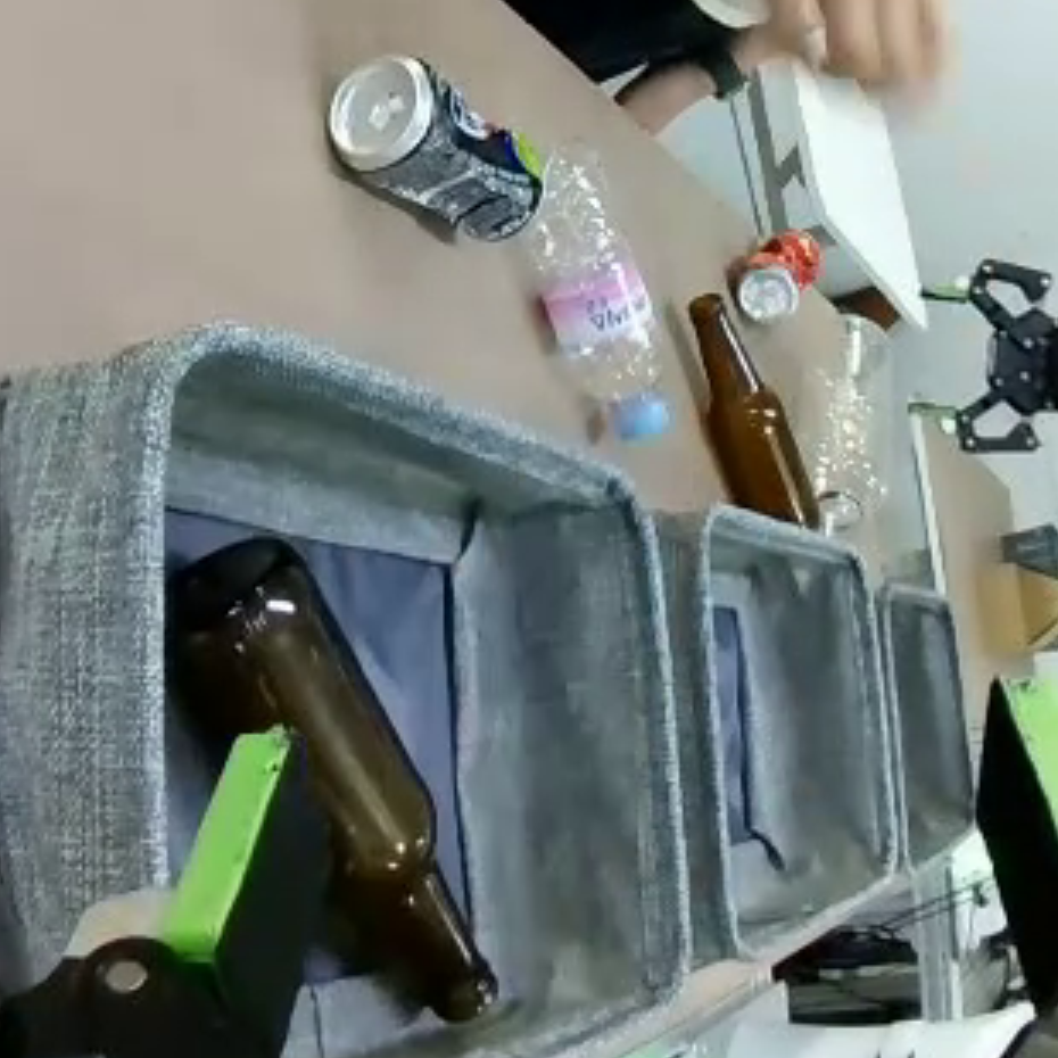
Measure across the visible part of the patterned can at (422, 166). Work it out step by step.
True size ≈ 5.1 cm
Edge pixels: (397, 199), (469, 108)
Apparent size = sqrt((469 - 397)^2 + (199 - 108)^2) = 116 px
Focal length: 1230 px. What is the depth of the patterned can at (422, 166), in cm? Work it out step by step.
Distance = focal length * true size / apparent size = 1230 * 5.1 / 116 = 54.1 cm
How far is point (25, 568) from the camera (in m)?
0.290
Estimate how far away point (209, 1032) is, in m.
0.088
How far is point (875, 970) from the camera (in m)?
2.004
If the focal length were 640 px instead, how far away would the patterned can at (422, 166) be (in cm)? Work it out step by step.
Distance = focal length * true size / apparent size = 640 * 5.1 / 116 = 28.1 cm
